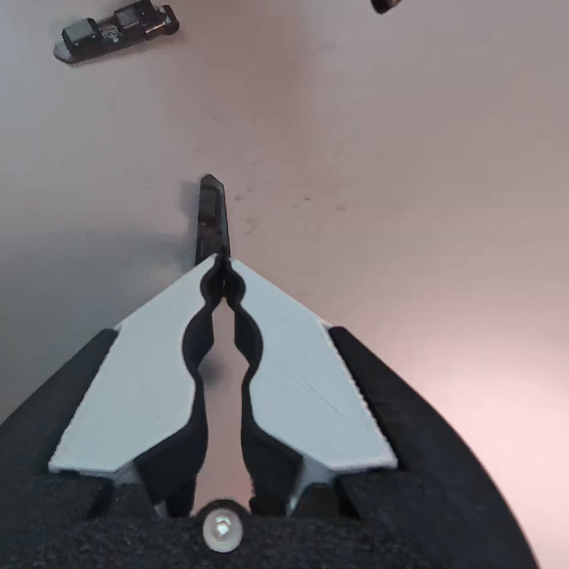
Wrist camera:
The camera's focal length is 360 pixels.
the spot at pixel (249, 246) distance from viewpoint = 16.4 cm.
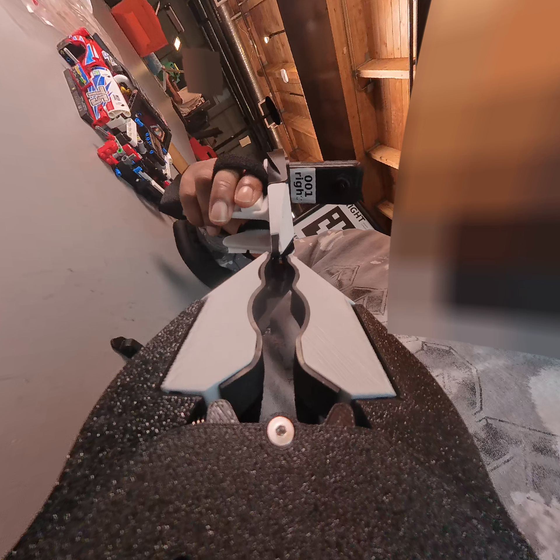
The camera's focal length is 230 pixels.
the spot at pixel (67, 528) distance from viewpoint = 4.0 cm.
